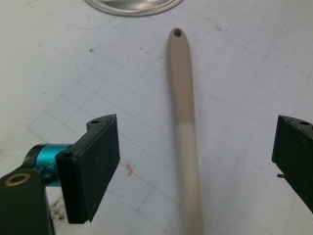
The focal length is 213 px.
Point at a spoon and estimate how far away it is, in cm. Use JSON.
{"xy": [185, 122], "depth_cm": 18.0}
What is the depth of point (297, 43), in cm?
24.3
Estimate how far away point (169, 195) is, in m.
0.16
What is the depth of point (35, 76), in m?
0.21
